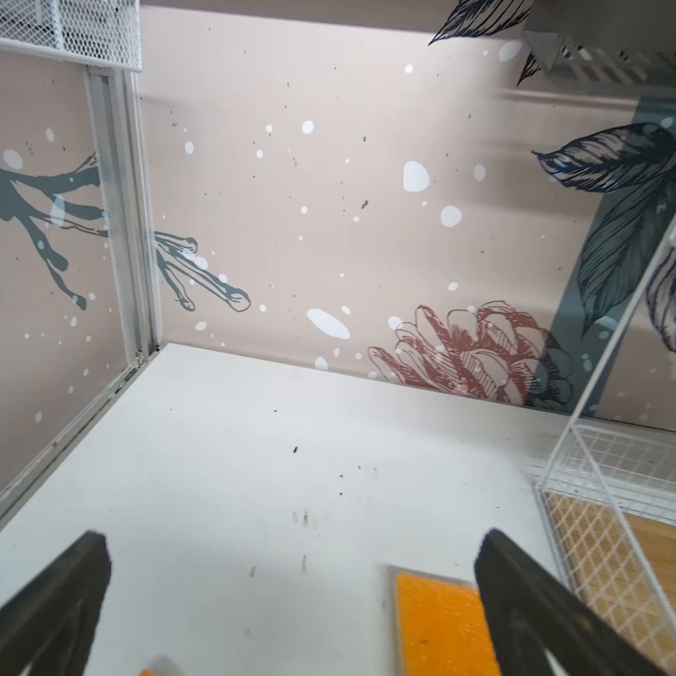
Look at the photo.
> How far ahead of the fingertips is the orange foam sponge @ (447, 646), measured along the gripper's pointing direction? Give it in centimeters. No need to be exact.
7
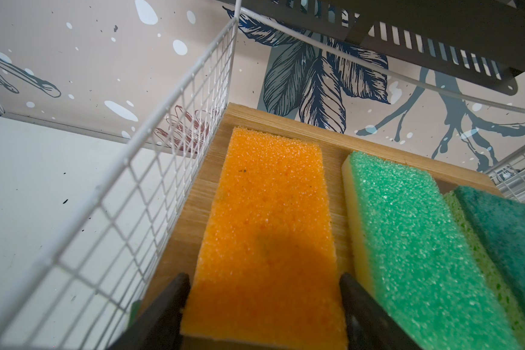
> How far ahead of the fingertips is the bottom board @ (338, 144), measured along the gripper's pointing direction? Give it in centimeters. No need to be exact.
12
